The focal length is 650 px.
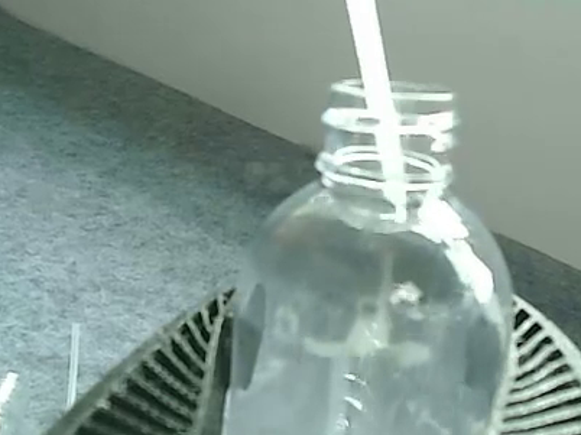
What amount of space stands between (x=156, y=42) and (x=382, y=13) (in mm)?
229

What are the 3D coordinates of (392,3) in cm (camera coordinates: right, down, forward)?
(7.5, -15.7, 46.7)

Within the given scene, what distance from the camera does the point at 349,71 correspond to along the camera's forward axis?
50.7 cm

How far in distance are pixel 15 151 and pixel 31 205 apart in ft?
0.24

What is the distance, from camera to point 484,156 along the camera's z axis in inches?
18.62

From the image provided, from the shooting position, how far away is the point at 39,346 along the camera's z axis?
0.996 feet

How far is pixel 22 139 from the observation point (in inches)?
18.33

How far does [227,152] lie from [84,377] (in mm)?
254

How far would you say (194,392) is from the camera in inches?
3.84

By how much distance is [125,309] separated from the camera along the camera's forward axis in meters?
0.34

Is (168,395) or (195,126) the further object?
(195,126)

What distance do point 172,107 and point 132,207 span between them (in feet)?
0.58

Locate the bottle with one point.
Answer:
[357,347]

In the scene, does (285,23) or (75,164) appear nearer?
(75,164)

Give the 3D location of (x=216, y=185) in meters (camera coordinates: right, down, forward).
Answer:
(-0.053, -0.023, 0.464)

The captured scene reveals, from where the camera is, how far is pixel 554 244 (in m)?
0.47

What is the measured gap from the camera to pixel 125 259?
0.37m

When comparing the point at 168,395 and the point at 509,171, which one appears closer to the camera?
the point at 168,395
